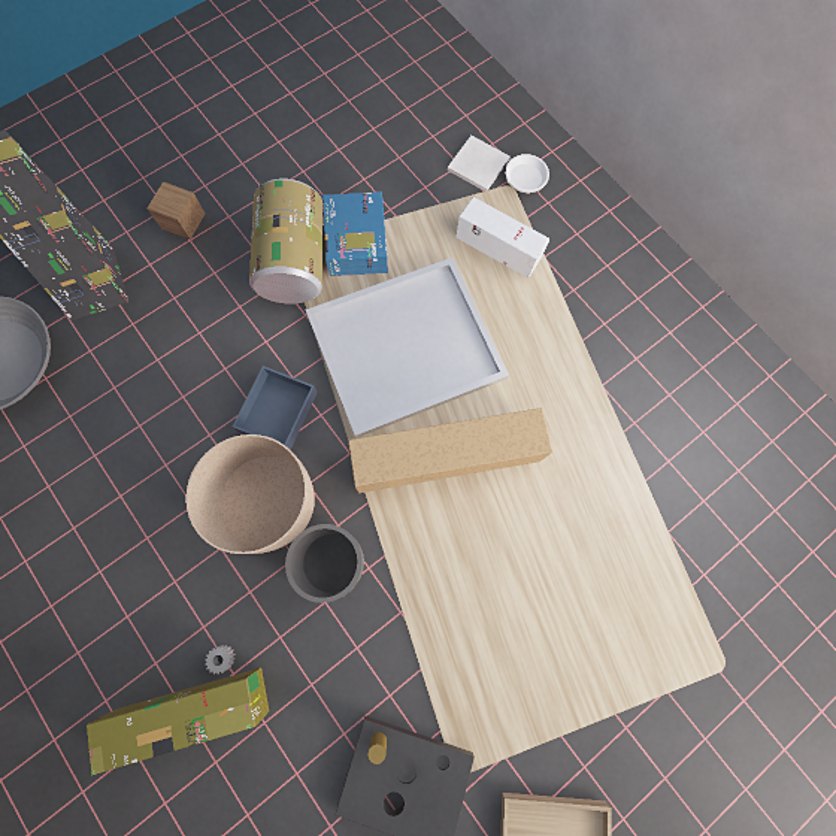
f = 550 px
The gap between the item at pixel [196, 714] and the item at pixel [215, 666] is 0.6cm.
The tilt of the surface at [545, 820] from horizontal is 0 deg.
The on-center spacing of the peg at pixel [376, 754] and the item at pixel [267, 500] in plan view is 24.4cm.
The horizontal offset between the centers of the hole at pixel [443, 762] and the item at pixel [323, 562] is 20.2cm.
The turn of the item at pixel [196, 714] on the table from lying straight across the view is 15 deg.
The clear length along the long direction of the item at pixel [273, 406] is 6.6cm.
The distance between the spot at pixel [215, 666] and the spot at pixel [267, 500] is 15.7cm.
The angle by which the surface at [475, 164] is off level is 0 deg.
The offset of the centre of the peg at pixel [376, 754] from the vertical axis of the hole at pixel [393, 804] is 5.1cm.
